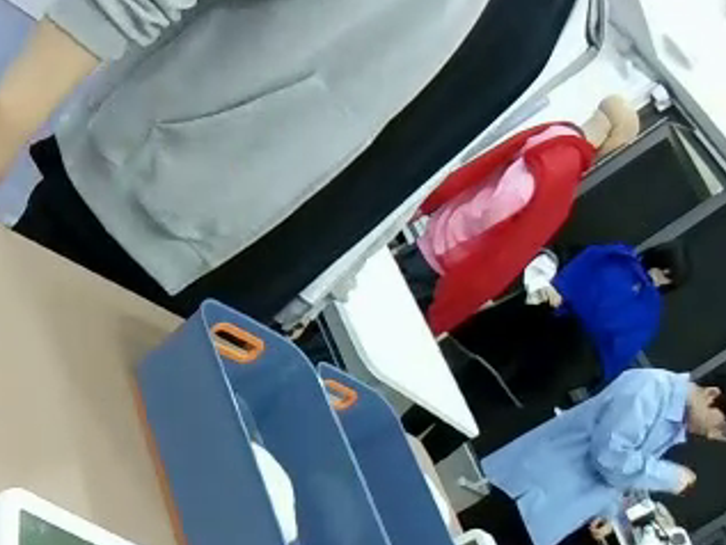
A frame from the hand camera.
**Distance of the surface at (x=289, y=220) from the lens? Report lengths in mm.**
About 877 millimetres

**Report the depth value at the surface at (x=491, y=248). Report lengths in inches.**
About 109.7 inches

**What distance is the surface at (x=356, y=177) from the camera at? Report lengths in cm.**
About 86.1 centimetres

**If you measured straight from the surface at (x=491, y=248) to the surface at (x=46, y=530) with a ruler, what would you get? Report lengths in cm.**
About 243.8 centimetres

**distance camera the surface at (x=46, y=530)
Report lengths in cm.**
About 43.9 centimetres

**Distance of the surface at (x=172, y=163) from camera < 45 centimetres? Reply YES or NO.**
NO

